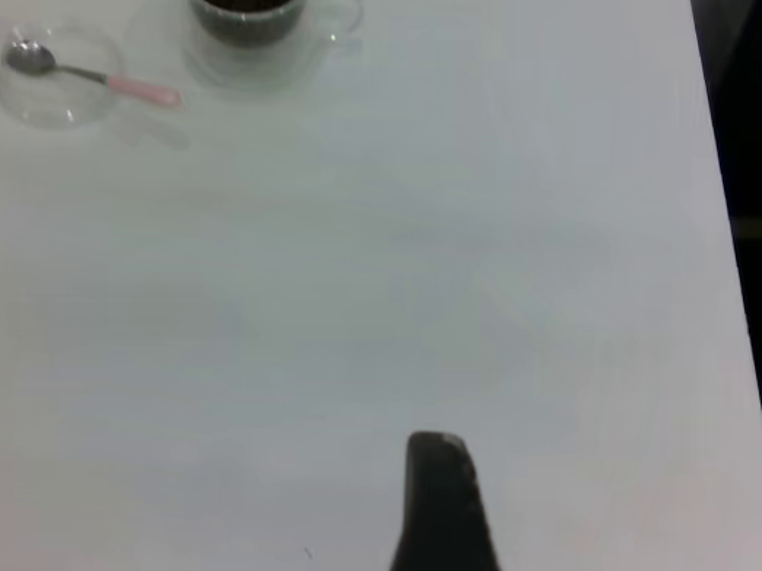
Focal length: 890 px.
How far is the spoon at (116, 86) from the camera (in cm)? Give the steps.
True size ≈ 12.2 cm
Opposite edges: (7, 50), (176, 106)
Apparent size = sqrt((176 - 7)^2 + (106 - 50)^2) = 178 px
Depth = focal length * true size / apparent size = 890 * 12.2 / 178 = 61.0 cm
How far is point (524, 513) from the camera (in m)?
0.471
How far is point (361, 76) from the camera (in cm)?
61.2
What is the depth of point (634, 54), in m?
0.632
